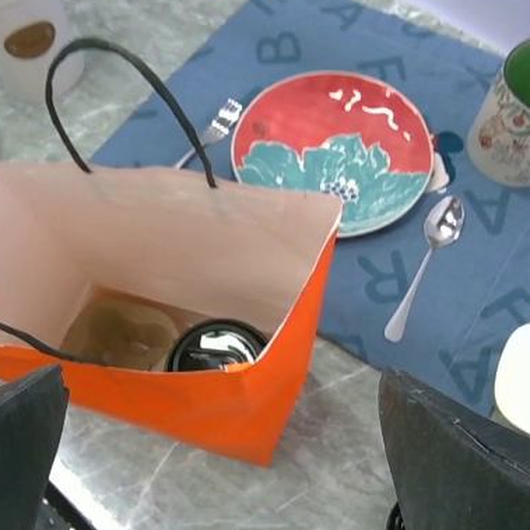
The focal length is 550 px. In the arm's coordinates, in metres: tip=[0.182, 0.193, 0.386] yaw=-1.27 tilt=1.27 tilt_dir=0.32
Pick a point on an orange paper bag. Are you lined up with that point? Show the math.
Orange paper bag: at (200, 407)
Where the gripper would land if it went straight down: (268, 493)
Gap right in the image ≈ -0.031 m
Gap up in the image ≈ 0.032 m
Image right, in the arm's axes = (cos(yaw), sin(yaw)) = (cos(-1.27), sin(-1.27)) = (0.296, -0.955)
Image up, in the arm's axes = (-sin(yaw), cos(yaw)) = (0.955, 0.296)
Move = gap right · image right + gap up · image up = -0.031 · (0.296, -0.955) + 0.032 · (0.955, 0.296) = (0.021, 0.039) m
Target = tip + move = (0.182, 0.193) + (0.021, 0.039) = (0.203, 0.232) m
Length of the move = √(0.021² + 0.039²) = 0.044 m
Lined up (within 0.02 m)? 0.044 ≥ 0.02, so no
